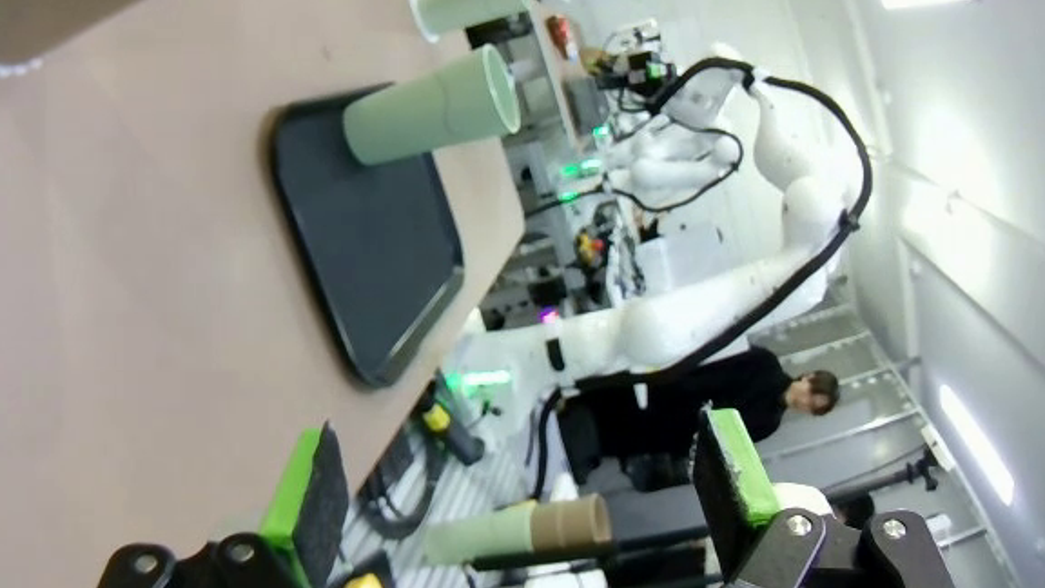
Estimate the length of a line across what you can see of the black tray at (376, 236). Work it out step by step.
Actual span ≈ 26.2 cm
Edges: (324, 98), (420, 343)
Span in pixels = √((420 − 324)² + (343 − 98)²) = 263 px
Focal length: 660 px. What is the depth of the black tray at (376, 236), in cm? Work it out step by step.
Depth = focal length × actual span / span in pixels = 660 × 26.2 / 263 = 65.7 cm
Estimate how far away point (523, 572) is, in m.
0.82
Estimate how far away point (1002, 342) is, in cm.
278.4
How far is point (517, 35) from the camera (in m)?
3.26
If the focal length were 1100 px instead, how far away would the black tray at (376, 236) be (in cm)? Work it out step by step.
Depth = focal length × actual span / span in pixels = 1100 × 26.2 / 263 = 109.6 cm
